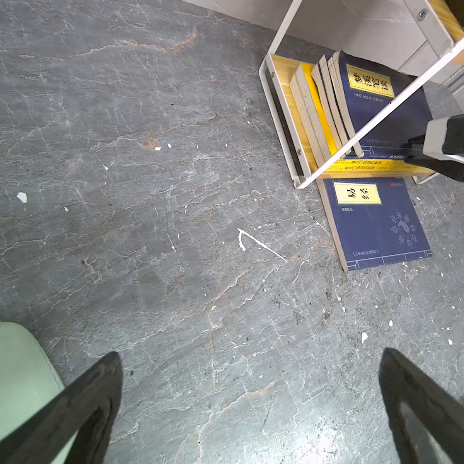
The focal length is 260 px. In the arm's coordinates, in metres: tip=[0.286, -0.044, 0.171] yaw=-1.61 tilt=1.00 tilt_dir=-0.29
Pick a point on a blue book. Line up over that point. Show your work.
Blue book: at (370, 211)
Going straight down, the gripper lands at: (183, 369)
Offset right in the image ≈ 0.254 m
Offset up in the image ≈ 0.194 m
Image right, in the arm's axes = (cos(yaw), sin(yaw)) = (cos(-1.61), sin(-1.61)) = (-0.039, -0.999)
Image up, in the arm's axes = (-sin(yaw), cos(yaw)) = (0.999, -0.039)
Move = offset right × image right + offset up × image up = 0.254 × (-0.039, -0.999) + 0.194 × (0.999, -0.039) = (0.184, -0.261) m
Target = tip + move = (0.286, -0.044) + (0.184, -0.261) = (0.470, -0.305) m
Distance to move = √(0.184² + (-0.261)²) = 0.319 m
Lined up before the move (within 0.02 m)? 0.319 ≥ 0.02, so no
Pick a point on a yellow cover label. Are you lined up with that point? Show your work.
Yellow cover label: at (367, 81)
Going straight down, the gripper lands at: (183, 369)
Offset right in the image ≈ 0.186 m
Offset up in the image ≈ 0.311 m
Image right, in the arm's axes = (cos(yaw), sin(yaw)) = (cos(-1.61), sin(-1.61)) = (-0.039, -0.999)
Image up, in the arm's axes = (-sin(yaw), cos(yaw)) = (0.999, -0.039)
Move = offset right × image right + offset up × image up = 0.186 × (-0.039, -0.999) + 0.311 × (0.999, -0.039) = (0.303, -0.198) m
Target = tip + move = (0.286, -0.044) + (0.303, -0.198) = (0.589, -0.242) m
Distance to move = √(0.303² + (-0.198)²) = 0.362 m
Lined up (within 0.02 m)? 0.362 ≥ 0.02, so no
